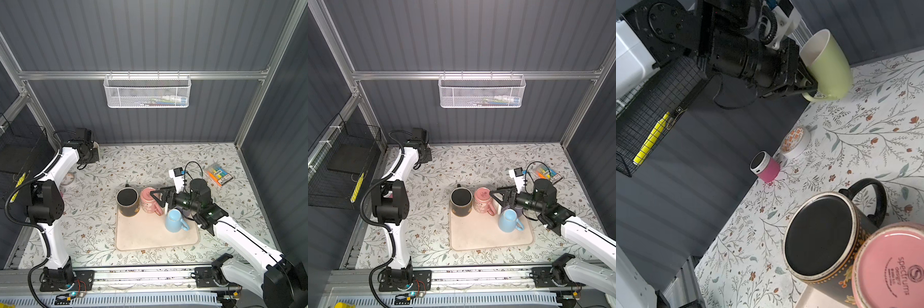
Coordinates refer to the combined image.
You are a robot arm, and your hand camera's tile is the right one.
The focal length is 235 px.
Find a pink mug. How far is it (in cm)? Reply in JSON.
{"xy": [901, 272], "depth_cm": 18.4}
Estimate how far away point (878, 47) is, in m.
0.630
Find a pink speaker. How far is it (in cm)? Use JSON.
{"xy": [765, 167], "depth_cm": 61.5}
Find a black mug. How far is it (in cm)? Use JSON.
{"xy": [818, 237], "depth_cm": 26.3}
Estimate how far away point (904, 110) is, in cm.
44.6
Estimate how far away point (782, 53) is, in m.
0.366
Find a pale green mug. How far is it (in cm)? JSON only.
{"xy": [829, 64], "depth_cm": 42.3}
